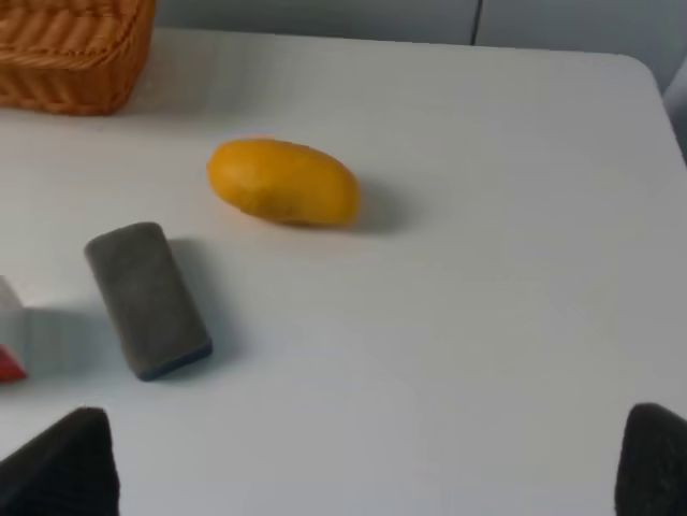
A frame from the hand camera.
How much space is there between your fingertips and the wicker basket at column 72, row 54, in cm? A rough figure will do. I'd put it at 45 cm.
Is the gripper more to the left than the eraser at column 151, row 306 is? no
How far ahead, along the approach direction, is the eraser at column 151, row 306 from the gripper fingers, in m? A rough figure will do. 0.28 m more.
